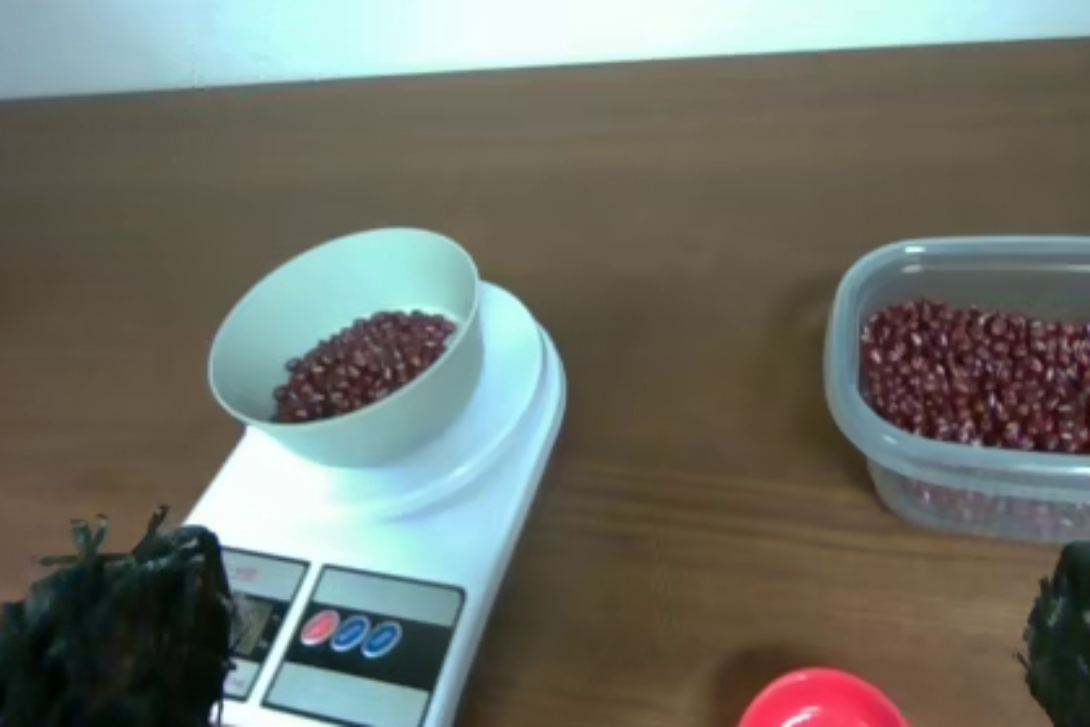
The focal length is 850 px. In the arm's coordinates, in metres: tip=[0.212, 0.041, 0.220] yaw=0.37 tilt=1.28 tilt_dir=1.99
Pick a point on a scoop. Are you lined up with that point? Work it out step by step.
Scoop: at (821, 702)
Where the gripper would land if lowered straight down: below the picture
Gap right in the picture ≈ 0.023 m
Gap up in the picture ≈ 0.065 m
Picture right, in the arm's axes = (cos(yaw), sin(yaw)) = (cos(0.37), sin(0.37)) = (0.932, 0.362)
Picture up, in the arm's axes = (-sin(yaw), cos(yaw)) = (-0.362, 0.932)
Move = gap right · picture right + gap up · picture up = 0.023 · (0.932, 0.362) + 0.065 · (-0.362, 0.932) = (-0.002, 0.069) m
Target = tip + move = (0.212, 0.041) + (-0.002, 0.069) = (0.210, 0.110) m
Length of the move = √((-0.002)² + 0.069²) = 0.069 m
Lined up (within 0.02 m)? 0.069 ≥ 0.02, so no
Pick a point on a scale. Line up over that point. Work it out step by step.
Scale: at (367, 546)
Where the gripper would land if lowered straight down: below the picture
Gap right in the picture ≈ -0.155 m
Gap up in the picture ≈ 0.140 m
Picture right, in the arm's axes = (cos(yaw), sin(yaw)) = (cos(0.37), sin(0.37)) = (0.932, 0.362)
Picture up, in the arm's axes = (-sin(yaw), cos(yaw)) = (-0.362, 0.932)
Move = gap right · picture right + gap up · picture up = -0.155 · (0.932, 0.362) + 0.140 · (-0.362, 0.932) = (-0.195, 0.074) m
Target = tip + move = (0.212, 0.041) + (-0.195, 0.074) = (0.017, 0.115) m
Length of the move = √((-0.195)² + 0.074²) = 0.209 m
Lined up to begin with (within 0.02 m)? 0.209 ≥ 0.02, so no
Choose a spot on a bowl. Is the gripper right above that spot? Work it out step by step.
Bowl: at (395, 268)
Where the gripper would land if lowered straight down: below the picture
Gap right in the picture ≈ -0.154 m
Gap up in the picture ≈ 0.266 m
Picture right, in the arm's axes = (cos(yaw), sin(yaw)) = (cos(0.37), sin(0.37)) = (0.932, 0.362)
Picture up, in the arm's axes = (-sin(yaw), cos(yaw)) = (-0.362, 0.932)
Move = gap right · picture right + gap up · picture up = -0.154 · (0.932, 0.362) + 0.266 · (-0.362, 0.932) = (-0.240, 0.192) m
Target = tip + move = (0.212, 0.041) + (-0.240, 0.192) = (-0.028, 0.233) m
Length of the move = √((-0.240)² + 0.192²) = 0.307 m
Lined up (within 0.02 m)? 0.307 ≥ 0.02, so no
